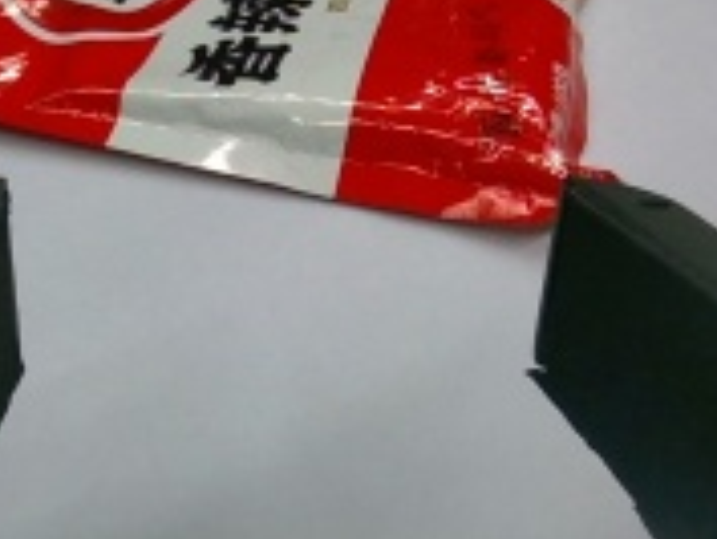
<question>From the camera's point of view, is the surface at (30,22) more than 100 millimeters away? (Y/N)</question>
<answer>Y</answer>
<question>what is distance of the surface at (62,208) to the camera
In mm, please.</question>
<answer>Around 205 millimeters</answer>
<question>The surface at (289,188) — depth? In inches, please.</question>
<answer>Around 9 inches</answer>
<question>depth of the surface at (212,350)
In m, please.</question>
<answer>Around 0.18 meters</answer>
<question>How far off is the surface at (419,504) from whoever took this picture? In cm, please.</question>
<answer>Around 17 centimeters</answer>
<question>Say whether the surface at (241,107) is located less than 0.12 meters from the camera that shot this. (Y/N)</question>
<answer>N</answer>
